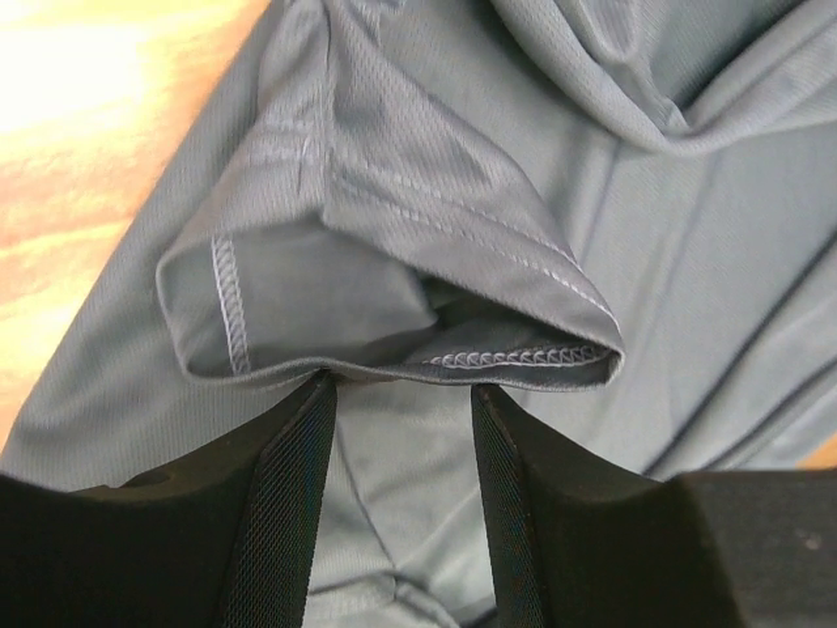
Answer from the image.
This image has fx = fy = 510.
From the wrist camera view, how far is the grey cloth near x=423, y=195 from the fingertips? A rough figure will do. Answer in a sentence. The gap from the gripper tips to the grey cloth is around 56 millimeters.
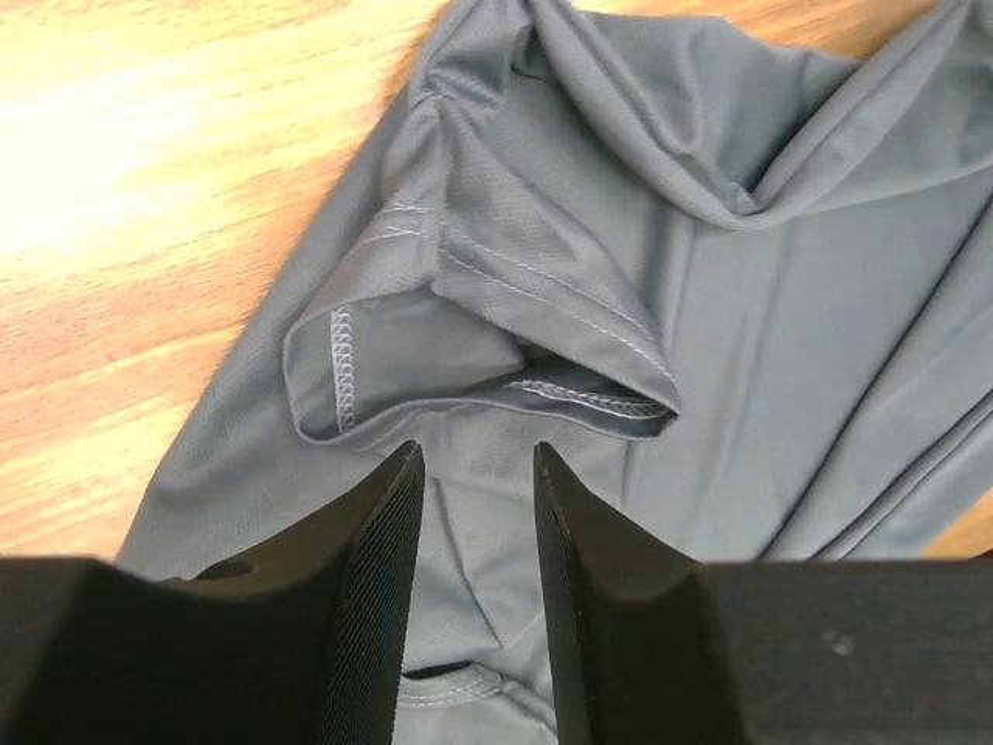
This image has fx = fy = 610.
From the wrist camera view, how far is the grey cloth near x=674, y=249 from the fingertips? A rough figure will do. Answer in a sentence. The gap from the gripper tips to the grey cloth is around 111 millimeters.
